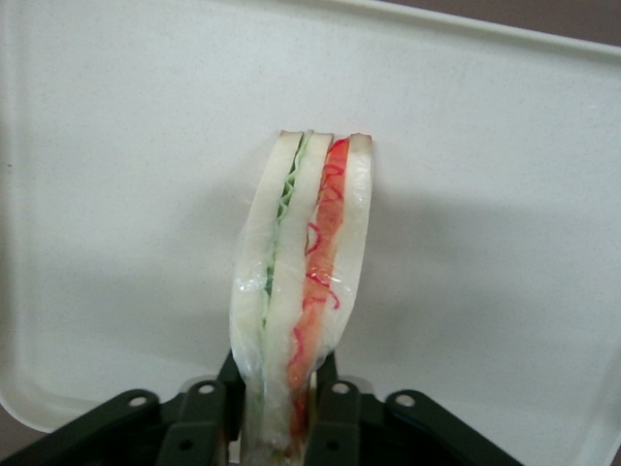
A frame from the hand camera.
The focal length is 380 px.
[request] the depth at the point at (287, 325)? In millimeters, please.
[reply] 129 millimeters.
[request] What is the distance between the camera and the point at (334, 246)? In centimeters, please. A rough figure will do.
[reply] Its depth is about 14 centimeters.
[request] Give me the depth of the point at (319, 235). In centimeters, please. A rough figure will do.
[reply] Maybe 14 centimeters.
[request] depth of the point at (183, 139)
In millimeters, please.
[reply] It's roughly 192 millimeters from the lens.
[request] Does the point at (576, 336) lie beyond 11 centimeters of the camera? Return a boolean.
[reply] true
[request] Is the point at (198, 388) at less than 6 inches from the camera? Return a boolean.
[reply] true
